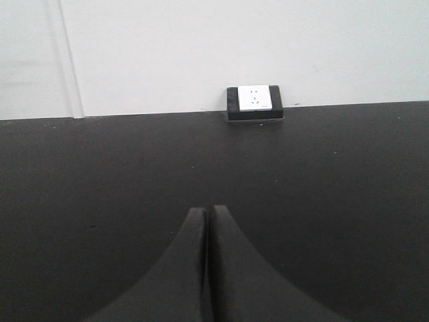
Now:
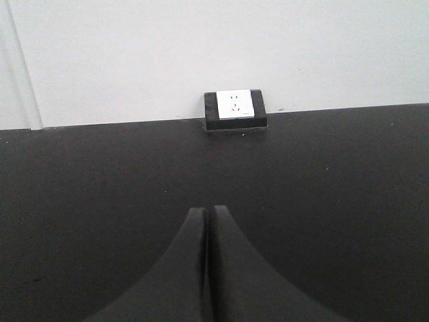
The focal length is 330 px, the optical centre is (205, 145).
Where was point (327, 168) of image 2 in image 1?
[335, 153]
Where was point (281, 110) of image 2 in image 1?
[297, 104]
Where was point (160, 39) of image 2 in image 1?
[189, 39]
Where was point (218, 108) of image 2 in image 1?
[239, 101]
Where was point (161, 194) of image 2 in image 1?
[189, 170]
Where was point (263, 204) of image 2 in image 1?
[275, 179]
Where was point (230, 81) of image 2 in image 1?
[251, 77]
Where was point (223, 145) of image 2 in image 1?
[243, 133]
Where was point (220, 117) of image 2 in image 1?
[241, 109]
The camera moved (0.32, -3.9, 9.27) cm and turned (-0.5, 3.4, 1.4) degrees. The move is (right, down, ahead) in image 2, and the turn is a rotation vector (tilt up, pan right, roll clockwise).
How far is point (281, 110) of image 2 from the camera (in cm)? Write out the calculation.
In image 1: (297, 104)
Lens distortion: small
Without the rotation = (297, 104) rotated by (0.5, -3.4, -1.4) degrees = (275, 100)
Parallax in y = 100 - 110 = -10 px
Pixels from centre = 100 - 145 = -45 px
Depth = (focal length · move down - pixels from centre · move ahead) / parallax = (330 · (-3.9) - (-45) · 9.27) / (-10) = (-1287 - (-417.15)) / (-10) = -869.85 / (-10) = 87.0 cm
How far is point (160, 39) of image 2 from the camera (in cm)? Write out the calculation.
In image 1: (189, 39)
Lens distortion: small
Without the rotation = (189, 39) rotated by (0.5, -3.4, -1.4) degrees = (167, 36)
Parallax in x = 167 - 160 = 7 px, too small to triangulate
Estimated depth ≈ 79.3 cm
